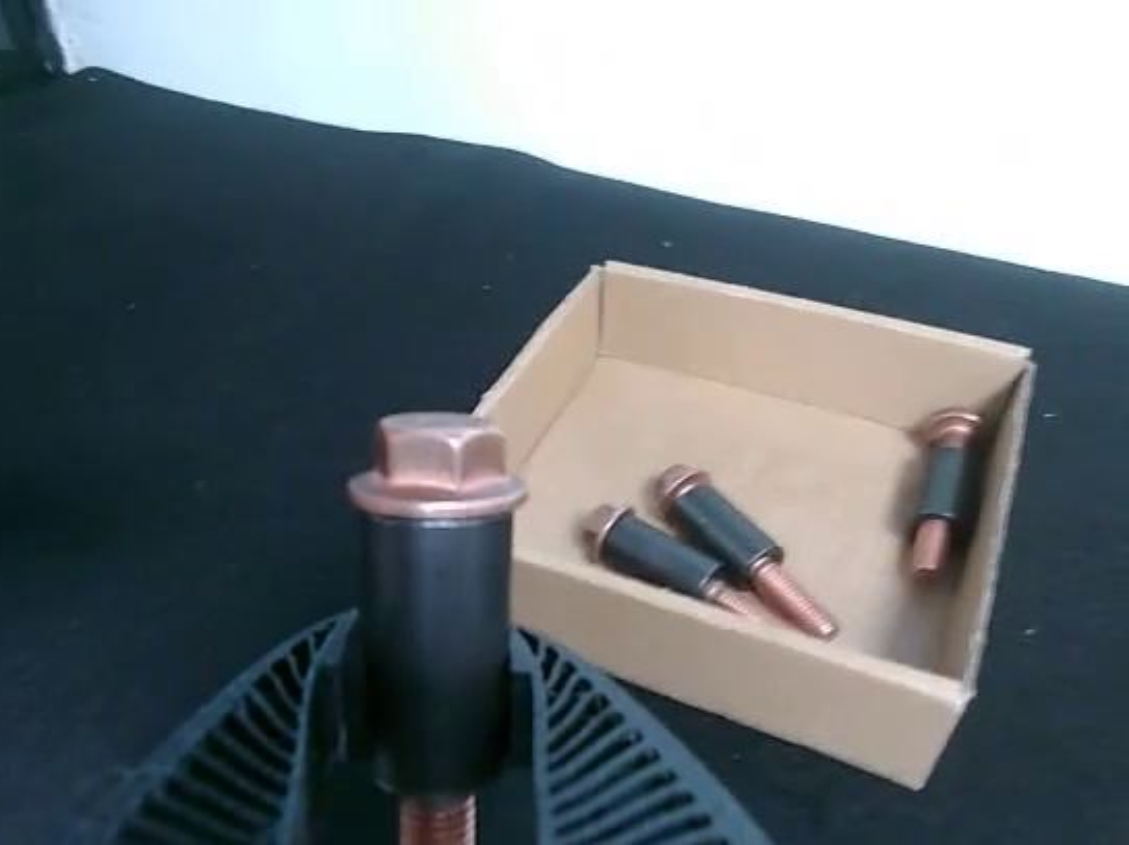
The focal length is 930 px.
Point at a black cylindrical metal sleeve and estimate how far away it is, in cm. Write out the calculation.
Location: (436, 620)
Opposite edges: (365, 656), (506, 656)
Apparent span = 506 - 365 = 141 px
Real span ≈ 1.9 cm
Depth = focal length * real span / apparent span = 930 * 1.9 / 141 = 12.5 cm
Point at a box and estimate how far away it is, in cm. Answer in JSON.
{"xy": [786, 394], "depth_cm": 36.0}
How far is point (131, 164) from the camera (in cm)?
58.9
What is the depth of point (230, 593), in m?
0.309
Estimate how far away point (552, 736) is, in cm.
10.7
